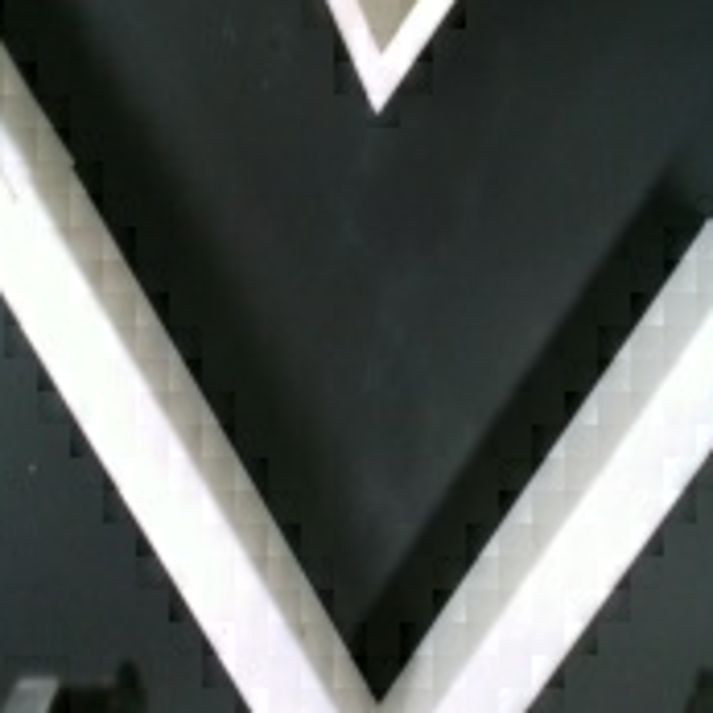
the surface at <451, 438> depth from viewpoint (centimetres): 22.9
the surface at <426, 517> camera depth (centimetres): 23.2
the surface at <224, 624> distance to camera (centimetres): 20.5
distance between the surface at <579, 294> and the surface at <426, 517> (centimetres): 6.9
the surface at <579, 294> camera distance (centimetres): 22.2
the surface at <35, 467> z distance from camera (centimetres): 23.0
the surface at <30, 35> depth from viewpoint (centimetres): 21.3
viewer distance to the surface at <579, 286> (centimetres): 22.2
